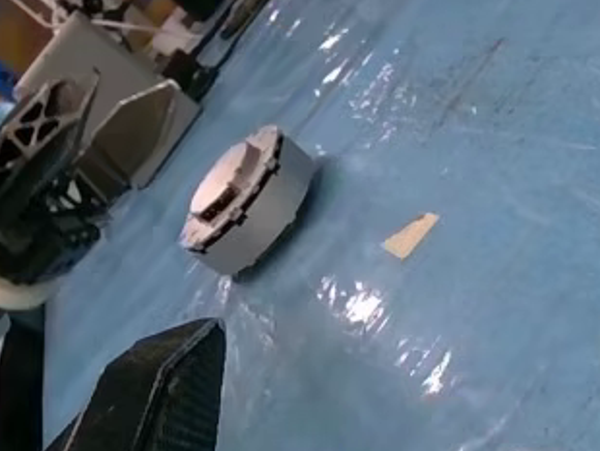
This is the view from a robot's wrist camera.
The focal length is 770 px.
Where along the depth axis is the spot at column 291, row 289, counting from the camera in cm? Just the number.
39.3
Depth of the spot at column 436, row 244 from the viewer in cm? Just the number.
31.2
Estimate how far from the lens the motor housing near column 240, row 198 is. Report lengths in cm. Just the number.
43.0
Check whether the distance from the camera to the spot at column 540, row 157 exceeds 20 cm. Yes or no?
Yes.
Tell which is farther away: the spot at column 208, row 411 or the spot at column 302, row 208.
spot at column 302, row 208
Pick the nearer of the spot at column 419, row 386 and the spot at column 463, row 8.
spot at column 419, row 386
